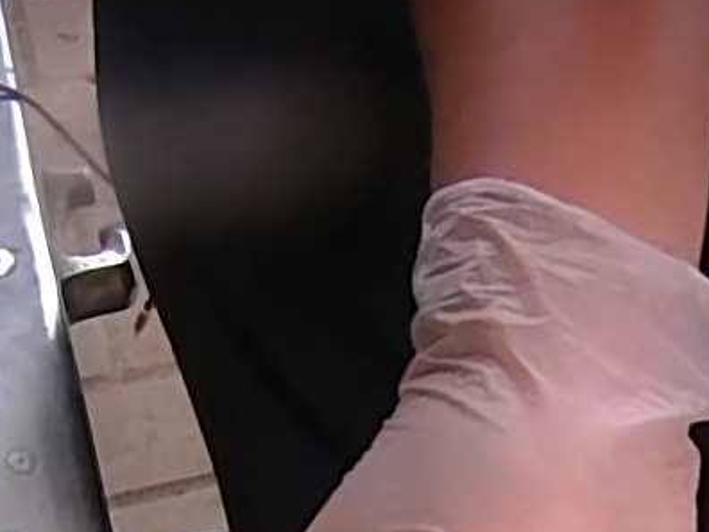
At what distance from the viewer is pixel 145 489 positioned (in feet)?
2.347

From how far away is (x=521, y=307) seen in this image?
211 mm

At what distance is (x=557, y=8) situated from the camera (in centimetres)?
25.8

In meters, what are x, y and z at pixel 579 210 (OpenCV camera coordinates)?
(0.044, -0.011, 0.226)

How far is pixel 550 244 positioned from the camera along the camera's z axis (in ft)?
0.727

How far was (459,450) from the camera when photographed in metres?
0.195

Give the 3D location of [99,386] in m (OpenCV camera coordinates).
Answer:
(-0.185, 0.088, 0.766)

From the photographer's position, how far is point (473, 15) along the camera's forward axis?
26.6 cm

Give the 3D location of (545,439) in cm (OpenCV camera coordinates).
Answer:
(3.2, 3.0, 19.6)

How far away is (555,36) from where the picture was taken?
25.4 cm

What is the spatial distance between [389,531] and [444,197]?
0.080 m

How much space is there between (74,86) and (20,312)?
621 mm

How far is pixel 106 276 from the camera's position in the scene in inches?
19.04

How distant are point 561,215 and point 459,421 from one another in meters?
0.051

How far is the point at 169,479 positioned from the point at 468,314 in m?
0.549

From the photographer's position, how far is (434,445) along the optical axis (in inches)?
7.85
